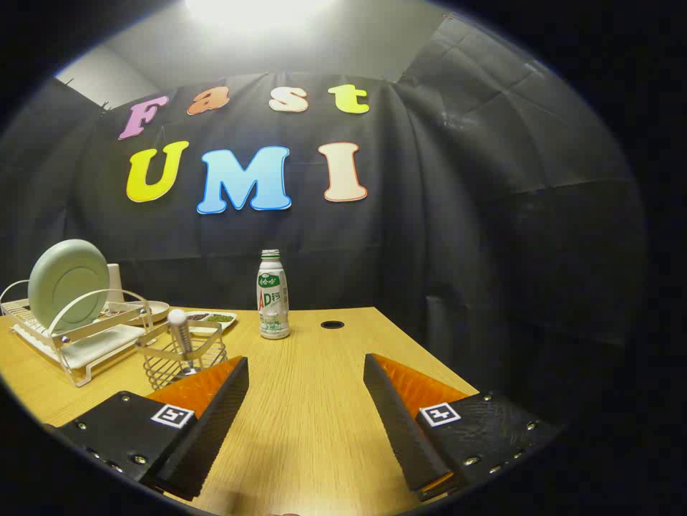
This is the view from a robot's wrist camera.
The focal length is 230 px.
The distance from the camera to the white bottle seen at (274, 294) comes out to 17.0 inches.
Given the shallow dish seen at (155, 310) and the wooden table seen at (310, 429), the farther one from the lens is the shallow dish.
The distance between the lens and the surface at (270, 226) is 31.8 inches.
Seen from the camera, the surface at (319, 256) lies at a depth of 33.1 inches.
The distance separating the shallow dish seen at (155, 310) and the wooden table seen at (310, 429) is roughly 22.7 inches.
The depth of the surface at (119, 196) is 24.8 inches.
